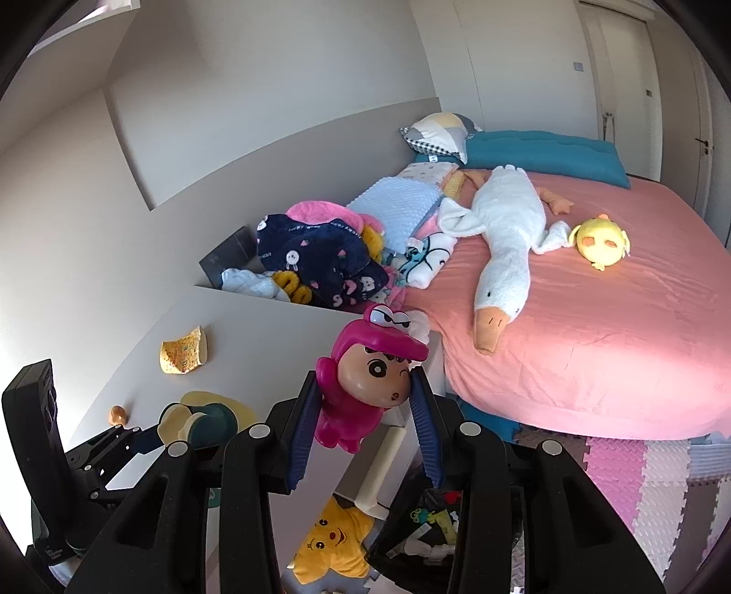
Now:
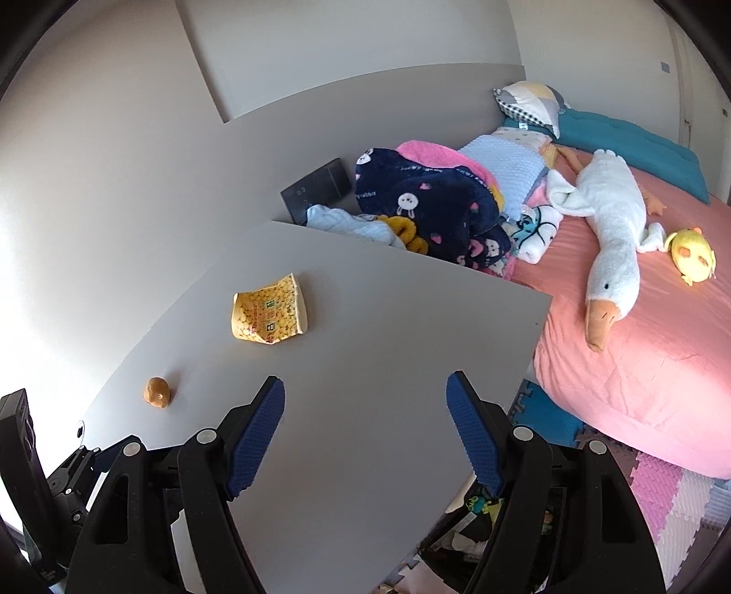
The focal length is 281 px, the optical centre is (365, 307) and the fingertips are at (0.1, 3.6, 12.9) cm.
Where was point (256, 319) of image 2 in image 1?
[175, 358]
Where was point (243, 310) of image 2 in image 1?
[166, 352]
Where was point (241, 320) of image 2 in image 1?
[165, 359]
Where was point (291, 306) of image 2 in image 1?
[196, 348]
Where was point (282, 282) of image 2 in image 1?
[193, 333]
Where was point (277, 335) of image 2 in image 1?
[188, 367]
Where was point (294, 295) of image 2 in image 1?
[198, 340]
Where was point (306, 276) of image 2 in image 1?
[210, 327]
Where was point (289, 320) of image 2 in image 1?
[194, 357]
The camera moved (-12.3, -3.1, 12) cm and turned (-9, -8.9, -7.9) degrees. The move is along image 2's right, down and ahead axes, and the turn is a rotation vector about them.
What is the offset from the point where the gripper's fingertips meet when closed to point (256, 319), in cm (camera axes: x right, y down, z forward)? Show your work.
In image 1: (175, 358)
Lens distortion: too large to triangulate
Estimated depth ~ 28.2 cm
Right of the camera ~ -11.6 cm
Down from the camera ~ 1.3 cm
Offset = (right, down, depth) - fingertips = (-11.6, 1.3, 28.2) - (0.1, 3.6, 12.9) = (-11.7, -2.3, 15.3) cm
Between the fingers? no
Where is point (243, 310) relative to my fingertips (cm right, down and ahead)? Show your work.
In image 1: (166, 352)
Lens distortion: too large to triangulate
Estimated depth ~ 27.2 cm
Right of the camera ~ -12.7 cm
Down from the camera ~ 0.3 cm
Offset = (right, down, depth) - fingertips = (-12.7, 0.3, 27.2) - (0.1, 3.6, 12.9) = (-12.8, -3.3, 14.3) cm
Between the fingers? no
